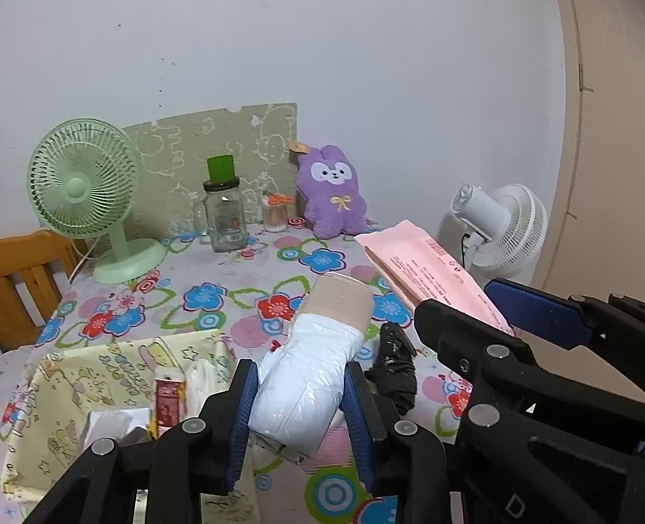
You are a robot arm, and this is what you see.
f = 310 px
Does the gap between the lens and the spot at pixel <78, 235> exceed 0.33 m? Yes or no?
Yes
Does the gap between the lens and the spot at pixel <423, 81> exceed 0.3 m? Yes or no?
Yes
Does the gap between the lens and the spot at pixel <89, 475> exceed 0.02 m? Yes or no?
Yes
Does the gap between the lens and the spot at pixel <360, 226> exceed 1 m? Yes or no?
No
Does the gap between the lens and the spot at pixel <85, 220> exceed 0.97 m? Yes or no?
No
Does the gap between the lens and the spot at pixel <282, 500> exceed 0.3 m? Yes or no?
No
